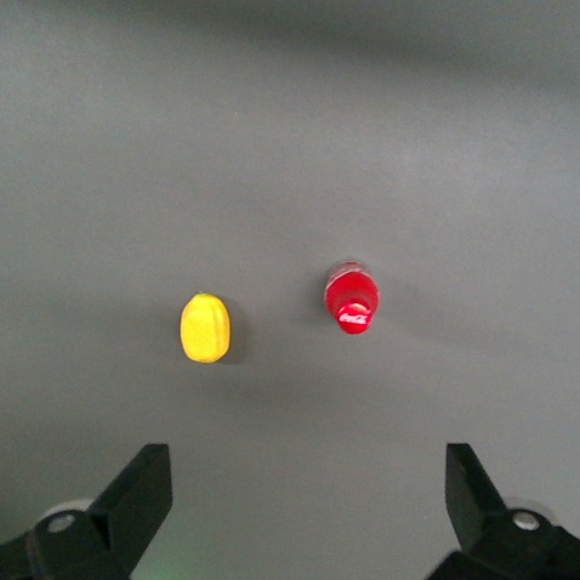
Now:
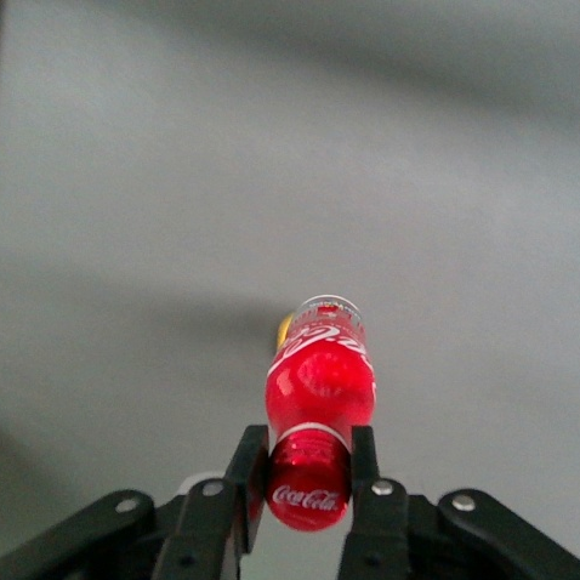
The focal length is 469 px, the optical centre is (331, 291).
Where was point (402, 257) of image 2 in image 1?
[306, 226]
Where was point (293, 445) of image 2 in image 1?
moved
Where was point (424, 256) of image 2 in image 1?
[329, 223]
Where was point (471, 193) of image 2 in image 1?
[372, 152]
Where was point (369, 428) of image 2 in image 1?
on the gripper
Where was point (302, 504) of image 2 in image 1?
moved
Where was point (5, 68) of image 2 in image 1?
out of view
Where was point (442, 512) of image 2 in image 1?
on the gripper
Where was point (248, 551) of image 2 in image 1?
on the gripper
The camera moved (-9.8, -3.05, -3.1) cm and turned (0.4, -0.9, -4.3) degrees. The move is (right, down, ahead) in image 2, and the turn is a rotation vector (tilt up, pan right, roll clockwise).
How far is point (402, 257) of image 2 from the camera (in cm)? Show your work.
In image 1: (306, 226)
Lens distortion: small
Without the rotation = (306, 226) rotated by (-0.4, 0.9, 4.3) degrees = (318, 228)
Parallax in x = 318 − 402 = -84 px
Pixels from centre = 318 − 331 = -13 px
Depth = (focal length × move right − pixels from centre × move ahead) / parallax = (469 × (-9.8) − (-13) × (-3.1)) / (-84) = (-4596.2 − 40.3) / (-84) = -4636.5 / (-84) = 55.2 cm
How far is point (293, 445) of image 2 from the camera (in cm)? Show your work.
In image 1: it moved, so can't triangulate
Estimated depth ≈ 13.8 cm
